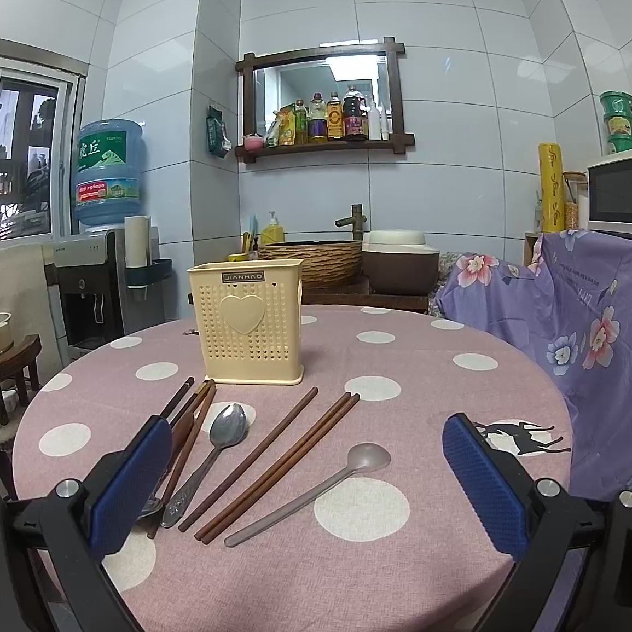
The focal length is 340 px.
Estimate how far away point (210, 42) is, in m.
1.019
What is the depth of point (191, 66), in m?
0.952
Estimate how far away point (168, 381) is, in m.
0.446
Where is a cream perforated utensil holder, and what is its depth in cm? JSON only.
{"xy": [251, 329], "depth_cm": 41.6}
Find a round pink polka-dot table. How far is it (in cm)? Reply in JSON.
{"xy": [416, 570], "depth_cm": 15.9}
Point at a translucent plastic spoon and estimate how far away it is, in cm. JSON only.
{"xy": [314, 493], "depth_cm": 24.0}
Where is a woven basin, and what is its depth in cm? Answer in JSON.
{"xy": [312, 255], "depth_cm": 102.7}
